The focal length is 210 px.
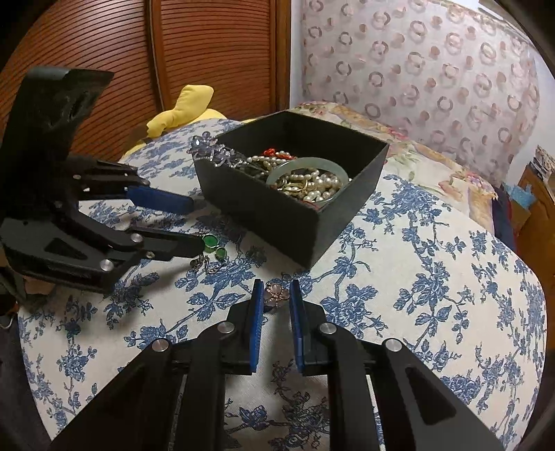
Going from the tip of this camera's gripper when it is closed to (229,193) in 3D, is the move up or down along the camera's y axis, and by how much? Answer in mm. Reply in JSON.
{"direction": "up", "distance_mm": 67}

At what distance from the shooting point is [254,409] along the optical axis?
89 mm

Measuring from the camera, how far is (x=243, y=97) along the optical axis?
0.98 meters

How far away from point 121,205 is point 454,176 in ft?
4.14

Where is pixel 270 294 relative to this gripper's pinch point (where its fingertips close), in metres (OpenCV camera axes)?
(-0.005, 0.001, 0.002)

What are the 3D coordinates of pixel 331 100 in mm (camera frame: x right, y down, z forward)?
(548, -1340, 1790)

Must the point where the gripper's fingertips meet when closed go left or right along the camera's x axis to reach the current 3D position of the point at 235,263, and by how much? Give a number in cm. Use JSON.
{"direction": "left", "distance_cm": 3.1}

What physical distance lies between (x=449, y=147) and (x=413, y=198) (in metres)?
1.90

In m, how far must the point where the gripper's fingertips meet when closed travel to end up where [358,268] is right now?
0.06

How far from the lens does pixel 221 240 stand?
17.0 centimetres

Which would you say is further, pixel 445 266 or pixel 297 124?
pixel 297 124

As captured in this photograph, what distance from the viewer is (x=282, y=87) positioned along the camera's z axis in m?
1.24

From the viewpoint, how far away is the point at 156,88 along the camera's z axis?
61.6 centimetres

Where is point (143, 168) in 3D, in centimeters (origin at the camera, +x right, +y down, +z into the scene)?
(-19.8, -9.8, 26.3)

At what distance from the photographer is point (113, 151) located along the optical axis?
0.62m

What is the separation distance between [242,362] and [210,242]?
0.367 ft

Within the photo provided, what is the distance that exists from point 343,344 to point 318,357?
10 millimetres

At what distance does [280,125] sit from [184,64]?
0.80 meters

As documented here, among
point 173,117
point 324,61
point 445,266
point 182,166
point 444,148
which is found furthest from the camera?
point 324,61

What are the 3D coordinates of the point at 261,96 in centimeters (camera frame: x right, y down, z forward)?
(-8.8, -81.4, 107.2)

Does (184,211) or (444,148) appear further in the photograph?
(444,148)

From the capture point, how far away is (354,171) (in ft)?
0.66

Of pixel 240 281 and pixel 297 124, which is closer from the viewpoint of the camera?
pixel 240 281

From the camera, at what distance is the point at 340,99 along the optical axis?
1.72 metres

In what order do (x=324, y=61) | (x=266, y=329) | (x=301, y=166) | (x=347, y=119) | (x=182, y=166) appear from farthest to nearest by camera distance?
1. (x=324, y=61)
2. (x=347, y=119)
3. (x=182, y=166)
4. (x=301, y=166)
5. (x=266, y=329)

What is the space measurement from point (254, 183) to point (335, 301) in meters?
0.09

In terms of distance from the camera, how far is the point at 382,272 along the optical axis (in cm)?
14.6
